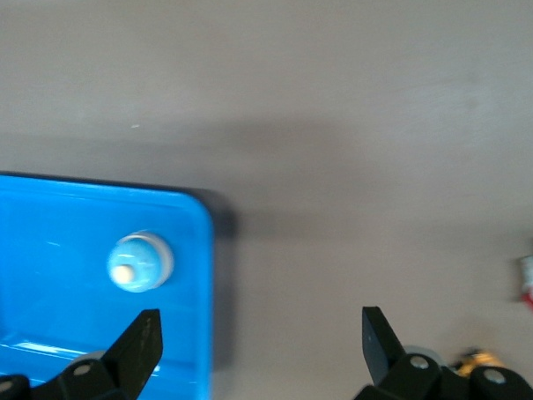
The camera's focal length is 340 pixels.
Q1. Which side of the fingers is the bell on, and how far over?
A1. 0.135 metres to the left

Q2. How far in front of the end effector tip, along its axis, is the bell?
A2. 0.181 metres

